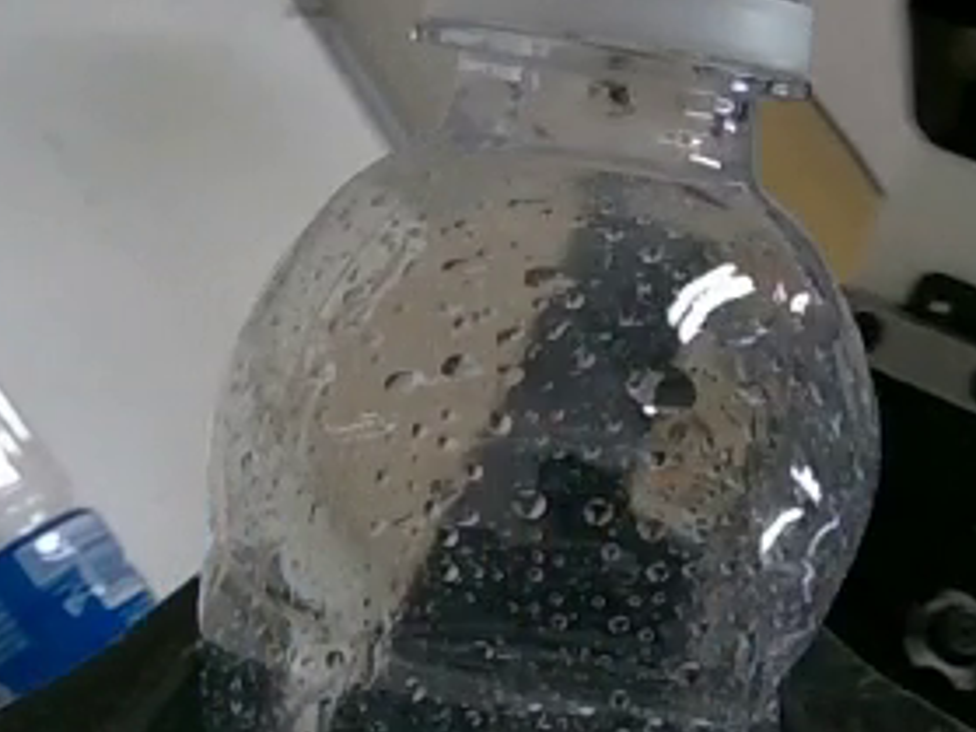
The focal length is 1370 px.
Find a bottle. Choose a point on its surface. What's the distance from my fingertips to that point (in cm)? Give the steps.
Where the fingertips would meet: at (495, 579), depth ≈ 14.9 cm
Bottle: at (550, 436), depth ≈ 9.3 cm
Ahead = object depth − fingertip depth = 9.3 − 14.9 = -5.6 cm
Right of the fingertips ≈ 0.6 cm
Down from the fingertips ≈ -1.6 cm
Distance = √(ahead² + right² + down²) = √((-5.6)² + 0.6² + (-1.6)²) = 5.9 cm
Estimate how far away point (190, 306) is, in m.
0.658
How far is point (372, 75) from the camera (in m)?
0.940
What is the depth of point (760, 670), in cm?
10.1
